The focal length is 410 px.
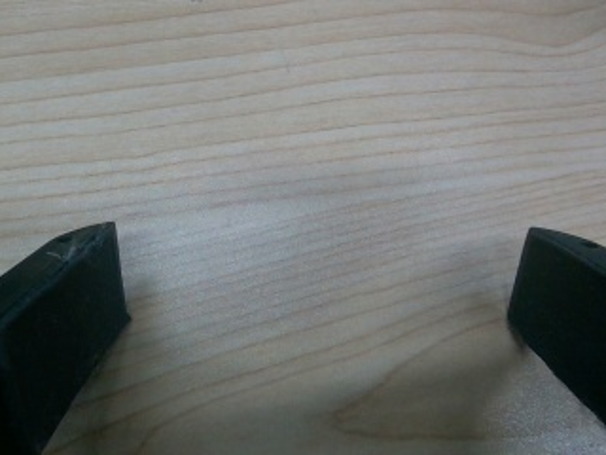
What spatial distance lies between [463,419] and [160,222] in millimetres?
85

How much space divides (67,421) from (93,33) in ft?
0.394

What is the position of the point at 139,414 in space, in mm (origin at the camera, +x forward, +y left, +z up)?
(87, 36, -41)

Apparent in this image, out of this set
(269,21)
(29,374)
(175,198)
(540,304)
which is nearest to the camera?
(29,374)

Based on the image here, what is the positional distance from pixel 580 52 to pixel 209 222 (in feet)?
0.440

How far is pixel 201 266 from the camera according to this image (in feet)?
0.334

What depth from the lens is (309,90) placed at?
0.128 m

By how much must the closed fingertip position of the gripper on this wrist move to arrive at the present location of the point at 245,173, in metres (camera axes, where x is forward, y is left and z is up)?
(0.000, 0.019, 0.023)

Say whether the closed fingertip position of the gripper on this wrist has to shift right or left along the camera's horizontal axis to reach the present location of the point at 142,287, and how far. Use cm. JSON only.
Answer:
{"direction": "left", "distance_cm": 4.2}

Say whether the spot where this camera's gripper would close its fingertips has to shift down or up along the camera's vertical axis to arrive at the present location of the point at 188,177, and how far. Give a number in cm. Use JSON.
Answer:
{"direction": "up", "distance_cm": 2.2}

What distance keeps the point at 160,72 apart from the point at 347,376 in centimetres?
10.6

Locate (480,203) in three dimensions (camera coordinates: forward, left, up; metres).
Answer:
(0.114, -0.048, 0.006)

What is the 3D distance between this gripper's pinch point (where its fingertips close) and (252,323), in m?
0.027

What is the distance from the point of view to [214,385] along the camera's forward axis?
0.296 ft

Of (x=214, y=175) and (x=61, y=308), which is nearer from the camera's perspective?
(x=61, y=308)

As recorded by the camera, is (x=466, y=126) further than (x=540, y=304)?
Yes

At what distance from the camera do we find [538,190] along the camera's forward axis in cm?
11.7

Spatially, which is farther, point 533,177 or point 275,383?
point 533,177

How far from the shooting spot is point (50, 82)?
0.408 feet

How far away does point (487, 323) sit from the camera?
0.100 meters

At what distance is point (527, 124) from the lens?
0.127 m

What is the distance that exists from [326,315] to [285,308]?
1.0 centimetres

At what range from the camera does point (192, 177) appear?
113 millimetres

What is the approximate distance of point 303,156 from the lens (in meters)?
0.118

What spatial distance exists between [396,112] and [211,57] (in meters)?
0.062

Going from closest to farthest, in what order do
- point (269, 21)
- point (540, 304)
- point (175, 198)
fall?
point (540, 304), point (175, 198), point (269, 21)

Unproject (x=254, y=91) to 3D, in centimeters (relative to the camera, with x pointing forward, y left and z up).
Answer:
(12.7, 1.5, 4.2)
